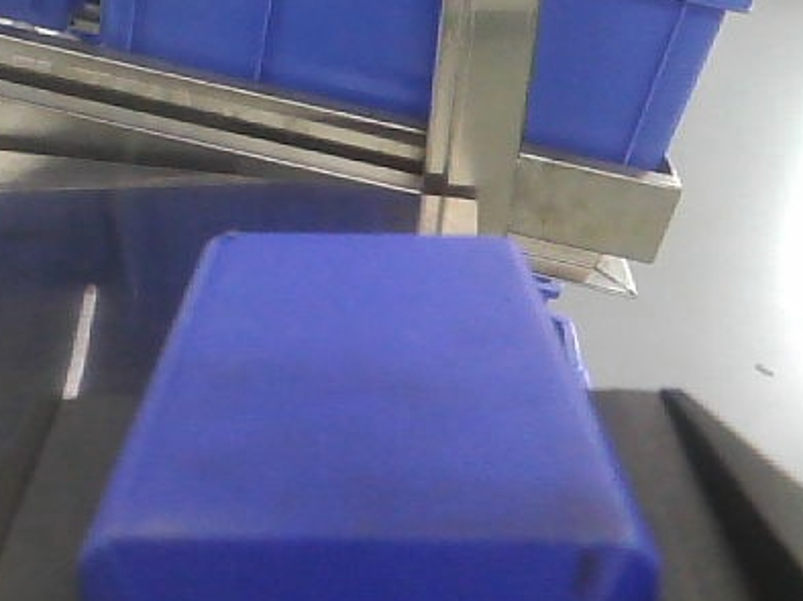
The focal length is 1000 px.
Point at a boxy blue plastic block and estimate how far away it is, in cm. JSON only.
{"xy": [367, 506], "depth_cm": 7.3}
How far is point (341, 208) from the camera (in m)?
0.679
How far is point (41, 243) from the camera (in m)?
0.608
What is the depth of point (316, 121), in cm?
74.7
